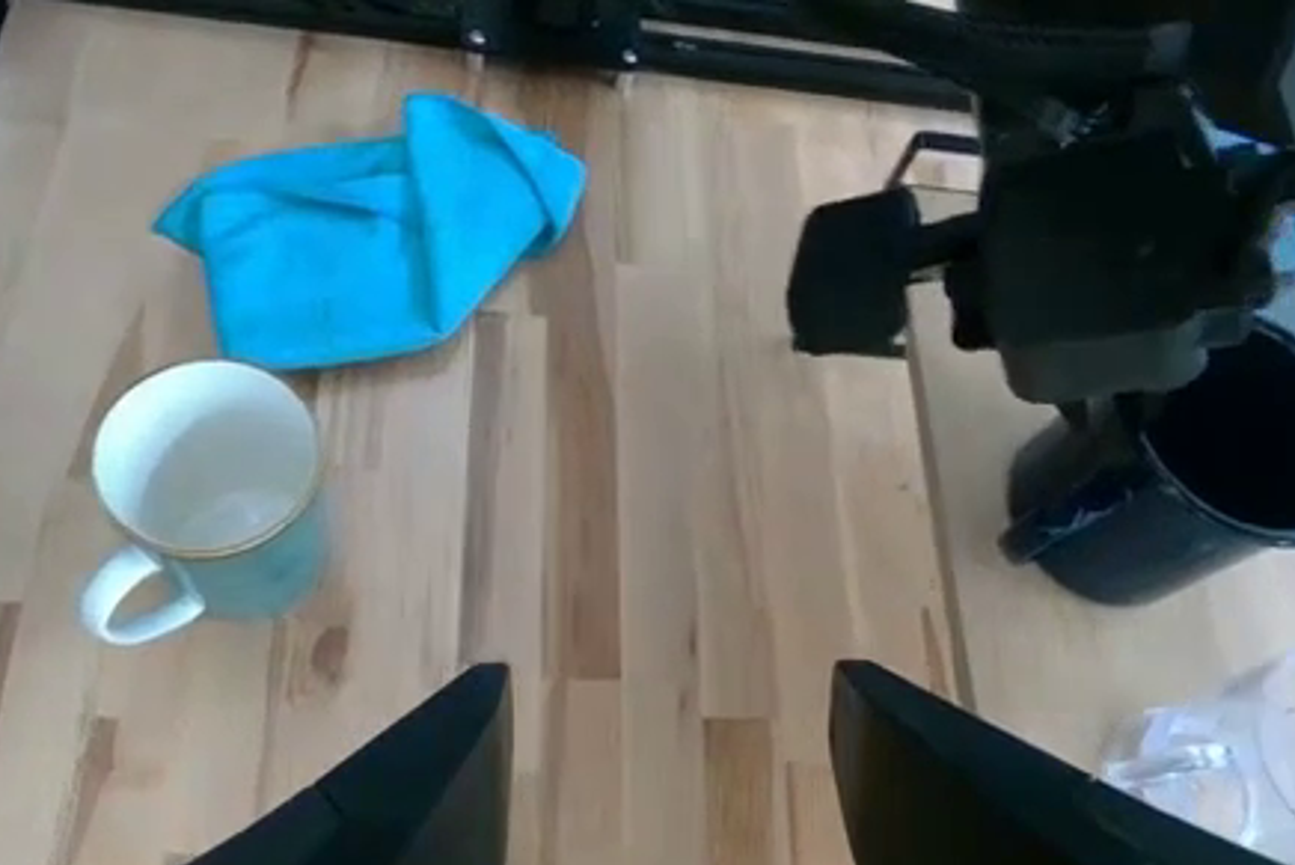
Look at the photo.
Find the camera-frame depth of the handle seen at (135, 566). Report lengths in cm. approx. 40.5 centimetres
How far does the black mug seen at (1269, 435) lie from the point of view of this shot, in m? approx. 0.392 metres
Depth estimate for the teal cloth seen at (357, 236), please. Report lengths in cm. approx. 58.7 centimetres
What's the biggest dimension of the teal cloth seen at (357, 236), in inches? approx. 9.8 inches
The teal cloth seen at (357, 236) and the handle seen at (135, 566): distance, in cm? approx. 27.2 centimetres
